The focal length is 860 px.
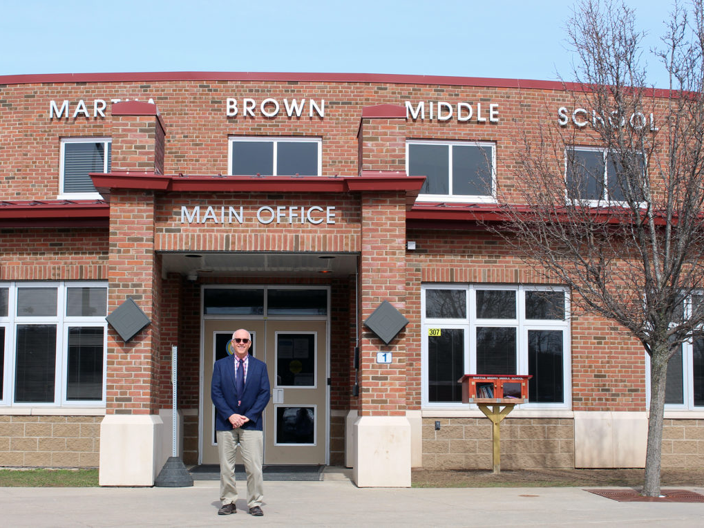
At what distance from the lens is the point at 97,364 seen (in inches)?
536

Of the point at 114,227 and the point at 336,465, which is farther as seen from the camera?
the point at 336,465

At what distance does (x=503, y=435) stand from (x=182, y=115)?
7.64 meters

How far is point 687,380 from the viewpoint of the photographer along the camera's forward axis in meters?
14.1

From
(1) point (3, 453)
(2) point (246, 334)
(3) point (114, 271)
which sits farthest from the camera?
(1) point (3, 453)

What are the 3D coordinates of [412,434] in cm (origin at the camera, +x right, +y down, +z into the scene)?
(93, 264, 1327)

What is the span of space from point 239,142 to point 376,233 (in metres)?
4.65

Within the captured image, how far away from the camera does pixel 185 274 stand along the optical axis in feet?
46.5

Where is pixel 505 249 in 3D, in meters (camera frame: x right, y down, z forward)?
(2.46, -0.24, 13.71)

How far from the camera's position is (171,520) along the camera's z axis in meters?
8.16

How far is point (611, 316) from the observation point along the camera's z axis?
410 inches

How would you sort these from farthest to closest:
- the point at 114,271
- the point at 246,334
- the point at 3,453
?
1. the point at 3,453
2. the point at 114,271
3. the point at 246,334

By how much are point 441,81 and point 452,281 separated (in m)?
3.82

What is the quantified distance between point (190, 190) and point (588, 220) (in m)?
5.14

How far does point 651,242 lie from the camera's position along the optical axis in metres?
10.4

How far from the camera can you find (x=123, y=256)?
36.9ft

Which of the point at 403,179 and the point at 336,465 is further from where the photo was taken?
the point at 336,465

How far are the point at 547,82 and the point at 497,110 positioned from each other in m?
1.06

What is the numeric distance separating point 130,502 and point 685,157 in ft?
24.7

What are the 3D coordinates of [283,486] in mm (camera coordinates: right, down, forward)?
(-879, 2853, 11000)

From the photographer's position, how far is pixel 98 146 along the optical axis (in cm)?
1503

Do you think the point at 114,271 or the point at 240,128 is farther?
the point at 240,128

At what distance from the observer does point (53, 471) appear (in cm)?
1272
